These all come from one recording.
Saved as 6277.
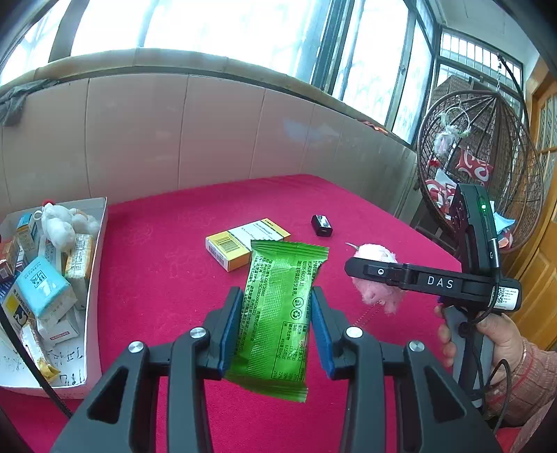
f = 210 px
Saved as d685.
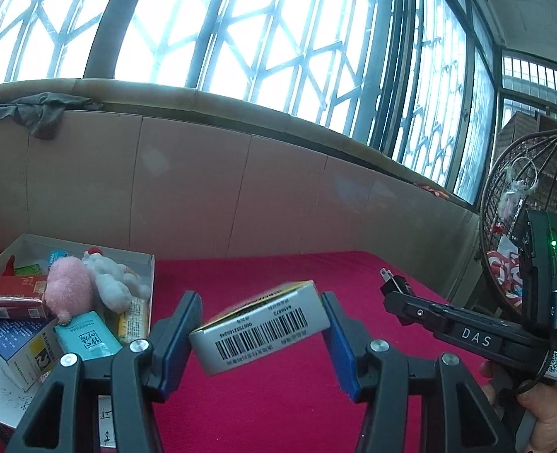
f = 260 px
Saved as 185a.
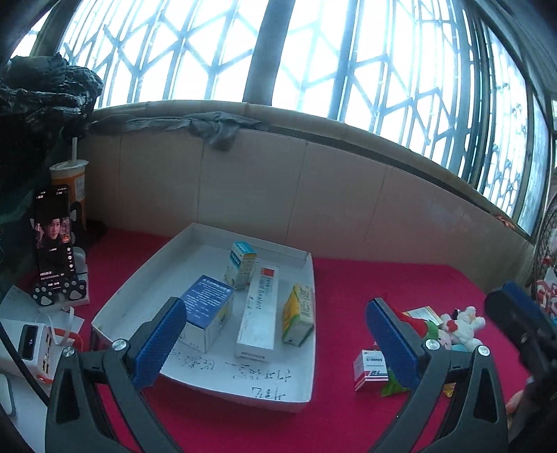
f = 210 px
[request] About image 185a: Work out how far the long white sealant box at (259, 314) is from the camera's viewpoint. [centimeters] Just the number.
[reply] 26.6
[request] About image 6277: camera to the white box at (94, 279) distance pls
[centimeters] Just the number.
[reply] 16.4
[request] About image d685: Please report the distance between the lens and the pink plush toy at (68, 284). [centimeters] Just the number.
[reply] 17.8
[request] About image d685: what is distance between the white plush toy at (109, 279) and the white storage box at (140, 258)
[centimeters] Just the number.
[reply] 14.4
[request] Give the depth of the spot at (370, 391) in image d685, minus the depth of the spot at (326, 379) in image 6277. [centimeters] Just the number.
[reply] -11.0
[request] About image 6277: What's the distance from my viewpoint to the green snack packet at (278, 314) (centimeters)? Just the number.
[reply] 10.8
